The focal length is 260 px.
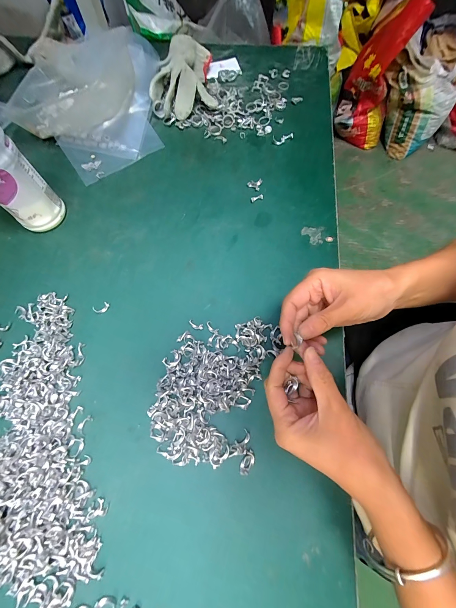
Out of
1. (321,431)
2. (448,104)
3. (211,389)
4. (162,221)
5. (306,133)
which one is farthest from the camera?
(448,104)

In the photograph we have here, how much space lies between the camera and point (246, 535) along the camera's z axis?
262 mm

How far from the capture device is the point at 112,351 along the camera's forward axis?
0.329 meters

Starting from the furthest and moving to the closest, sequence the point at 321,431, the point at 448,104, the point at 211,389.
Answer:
the point at 448,104 > the point at 211,389 > the point at 321,431

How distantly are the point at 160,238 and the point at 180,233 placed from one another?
3.0 cm

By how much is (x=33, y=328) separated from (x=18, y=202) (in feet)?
0.540

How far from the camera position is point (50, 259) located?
0.372m

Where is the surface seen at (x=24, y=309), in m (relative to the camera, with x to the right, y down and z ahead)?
(-0.270, 0.007, 0.345)

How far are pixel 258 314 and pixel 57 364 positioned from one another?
253 mm

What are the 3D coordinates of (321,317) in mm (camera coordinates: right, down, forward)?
(85, 12, 237)

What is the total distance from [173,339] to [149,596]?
0.246m

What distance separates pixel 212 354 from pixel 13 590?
283mm

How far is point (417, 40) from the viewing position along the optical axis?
113.1 cm

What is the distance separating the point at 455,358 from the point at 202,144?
1.532 ft

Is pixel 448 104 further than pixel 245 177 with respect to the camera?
Yes

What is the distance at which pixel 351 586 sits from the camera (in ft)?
0.800

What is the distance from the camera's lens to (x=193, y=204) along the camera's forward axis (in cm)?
41.1

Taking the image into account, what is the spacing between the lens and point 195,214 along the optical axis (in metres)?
0.404

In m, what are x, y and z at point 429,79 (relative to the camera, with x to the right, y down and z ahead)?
(0.958, -1.065, 1.240)

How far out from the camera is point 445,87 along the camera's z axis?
1265 millimetres

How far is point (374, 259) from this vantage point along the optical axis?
116.9 centimetres

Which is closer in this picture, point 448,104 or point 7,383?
point 7,383
